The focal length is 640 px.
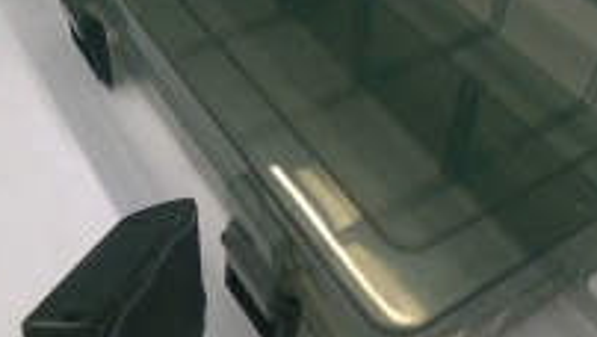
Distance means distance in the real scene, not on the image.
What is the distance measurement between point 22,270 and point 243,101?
8.3cm

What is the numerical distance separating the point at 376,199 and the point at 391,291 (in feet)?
0.252

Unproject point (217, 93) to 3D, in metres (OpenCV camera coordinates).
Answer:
(-0.018, -0.017, 0.148)

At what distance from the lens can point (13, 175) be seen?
0.661 feet

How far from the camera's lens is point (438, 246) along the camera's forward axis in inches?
4.73

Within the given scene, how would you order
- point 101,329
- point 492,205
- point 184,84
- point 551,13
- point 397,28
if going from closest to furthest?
1. point 101,329
2. point 492,205
3. point 184,84
4. point 397,28
5. point 551,13

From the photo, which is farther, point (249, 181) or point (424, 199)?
point (424, 199)

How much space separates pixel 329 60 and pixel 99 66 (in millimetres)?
77

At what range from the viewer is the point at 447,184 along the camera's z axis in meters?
0.191

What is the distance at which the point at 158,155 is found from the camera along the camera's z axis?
0.674 feet

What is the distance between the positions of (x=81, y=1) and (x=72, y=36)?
4.2cm

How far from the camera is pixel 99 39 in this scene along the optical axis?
212mm

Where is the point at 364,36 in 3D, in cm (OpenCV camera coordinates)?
(2.1, -4.1, 20.4)

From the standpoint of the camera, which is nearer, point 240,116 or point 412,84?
point 240,116

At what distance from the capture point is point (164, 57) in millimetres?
160

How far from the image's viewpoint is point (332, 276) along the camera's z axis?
0.386 feet

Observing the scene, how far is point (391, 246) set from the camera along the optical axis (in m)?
0.120

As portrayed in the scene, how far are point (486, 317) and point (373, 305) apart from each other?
2.8cm

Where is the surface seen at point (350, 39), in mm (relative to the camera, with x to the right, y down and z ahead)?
(18, -42, 214)

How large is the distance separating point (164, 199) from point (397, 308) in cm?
10.1

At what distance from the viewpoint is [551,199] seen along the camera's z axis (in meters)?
0.128

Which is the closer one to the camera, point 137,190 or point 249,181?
point 249,181

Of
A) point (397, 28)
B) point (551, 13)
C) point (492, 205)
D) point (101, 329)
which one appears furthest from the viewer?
point (551, 13)
